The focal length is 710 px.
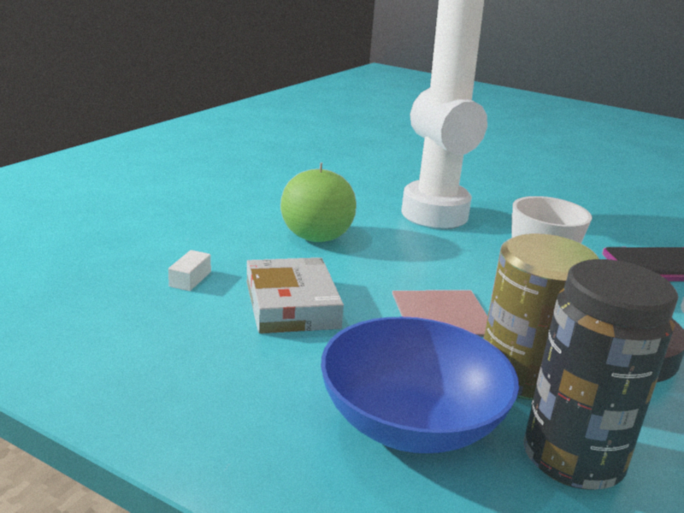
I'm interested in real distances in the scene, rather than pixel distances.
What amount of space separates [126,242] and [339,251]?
0.720 feet

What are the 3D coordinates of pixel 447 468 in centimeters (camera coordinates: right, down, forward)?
(6.9, 14.0, 46.7)

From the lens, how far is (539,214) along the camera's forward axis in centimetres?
72.5

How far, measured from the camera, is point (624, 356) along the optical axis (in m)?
0.407

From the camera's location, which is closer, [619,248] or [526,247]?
[526,247]

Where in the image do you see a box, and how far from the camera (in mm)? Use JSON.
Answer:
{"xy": [293, 295], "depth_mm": 608}

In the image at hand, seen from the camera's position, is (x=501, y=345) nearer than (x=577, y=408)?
No

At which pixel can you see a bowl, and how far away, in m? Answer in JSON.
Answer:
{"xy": [418, 383], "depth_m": 0.541}

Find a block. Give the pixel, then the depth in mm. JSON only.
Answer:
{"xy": [189, 270], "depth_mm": 646}

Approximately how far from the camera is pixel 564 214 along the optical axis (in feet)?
2.352

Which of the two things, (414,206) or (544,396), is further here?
(414,206)

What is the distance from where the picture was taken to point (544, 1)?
146.8cm

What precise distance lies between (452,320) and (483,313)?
34 mm

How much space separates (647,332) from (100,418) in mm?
355

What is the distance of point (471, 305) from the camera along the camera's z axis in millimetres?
660

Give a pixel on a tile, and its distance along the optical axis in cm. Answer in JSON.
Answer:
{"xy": [444, 308], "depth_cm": 65.2}

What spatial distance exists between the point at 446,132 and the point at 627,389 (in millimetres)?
416

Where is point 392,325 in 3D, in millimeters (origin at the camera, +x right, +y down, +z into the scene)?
(39, 53, 549)

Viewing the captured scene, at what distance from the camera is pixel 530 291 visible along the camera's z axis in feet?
1.645

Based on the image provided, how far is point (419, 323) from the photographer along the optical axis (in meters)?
0.550

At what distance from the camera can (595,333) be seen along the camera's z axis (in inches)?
16.07
